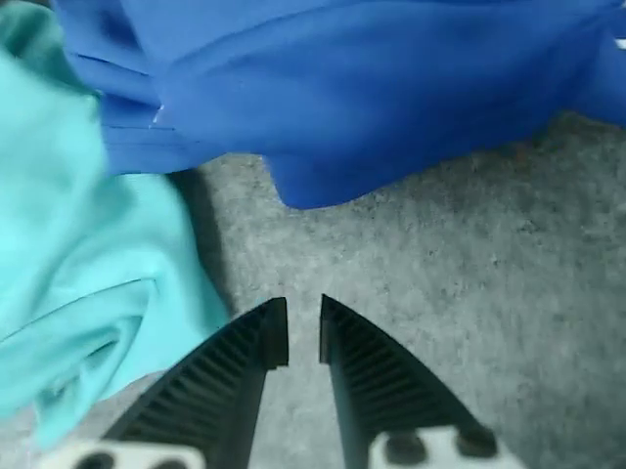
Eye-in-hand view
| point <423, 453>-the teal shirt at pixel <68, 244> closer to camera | Point <423, 453> |
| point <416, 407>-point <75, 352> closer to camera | Point <416, 407> |
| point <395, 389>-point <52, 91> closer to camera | Point <395, 389> |
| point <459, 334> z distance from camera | 181 mm |
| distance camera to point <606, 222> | 167 mm |
